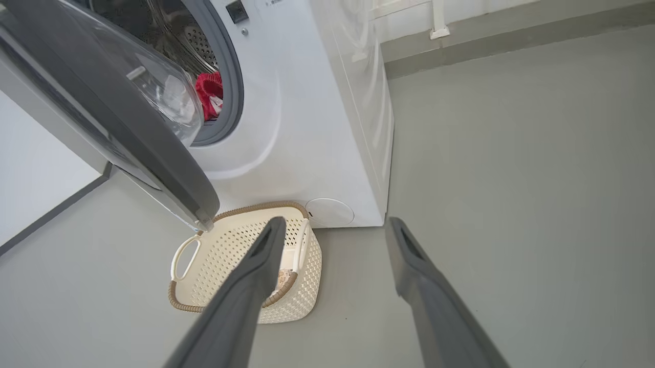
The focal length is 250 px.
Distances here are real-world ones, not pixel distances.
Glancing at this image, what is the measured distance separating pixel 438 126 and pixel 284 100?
0.525 m

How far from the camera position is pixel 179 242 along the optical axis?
78.5 centimetres

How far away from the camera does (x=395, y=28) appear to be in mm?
1012

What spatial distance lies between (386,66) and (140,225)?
1118 millimetres

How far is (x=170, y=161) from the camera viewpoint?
218mm

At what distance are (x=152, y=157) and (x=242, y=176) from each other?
30.7 centimetres

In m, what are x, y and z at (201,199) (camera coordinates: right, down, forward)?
(-0.127, 0.018, 0.254)

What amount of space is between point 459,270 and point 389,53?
0.869m

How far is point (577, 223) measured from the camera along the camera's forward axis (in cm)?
41.8

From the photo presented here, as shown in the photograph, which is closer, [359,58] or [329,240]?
[359,58]

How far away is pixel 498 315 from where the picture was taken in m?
0.374

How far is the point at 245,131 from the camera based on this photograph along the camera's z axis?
44.4 cm

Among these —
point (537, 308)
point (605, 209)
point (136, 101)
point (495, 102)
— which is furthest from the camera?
point (495, 102)

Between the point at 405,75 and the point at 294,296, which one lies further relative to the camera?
the point at 405,75

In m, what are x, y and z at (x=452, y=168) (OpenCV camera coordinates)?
(0.298, -0.031, 0.601)

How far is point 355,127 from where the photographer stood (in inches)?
15.39

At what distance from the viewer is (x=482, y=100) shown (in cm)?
72.2
